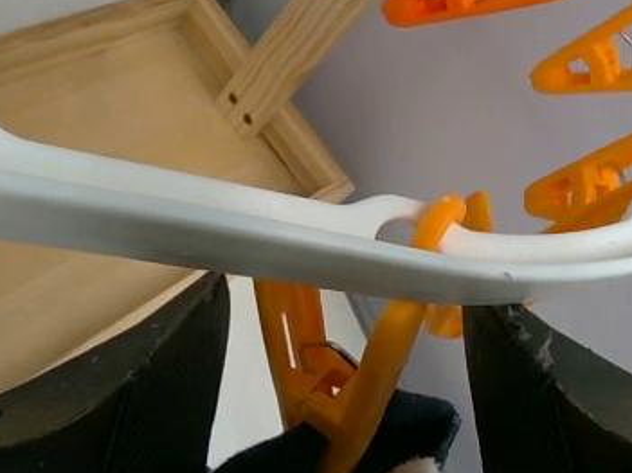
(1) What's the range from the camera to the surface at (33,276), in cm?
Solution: I'd estimate 50.0 cm.
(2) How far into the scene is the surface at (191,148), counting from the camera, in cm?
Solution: Its depth is about 60.5 cm.
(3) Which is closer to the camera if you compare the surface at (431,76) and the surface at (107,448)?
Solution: The surface at (107,448) is closer.
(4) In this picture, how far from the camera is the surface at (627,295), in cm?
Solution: Estimated at 47.9 cm.
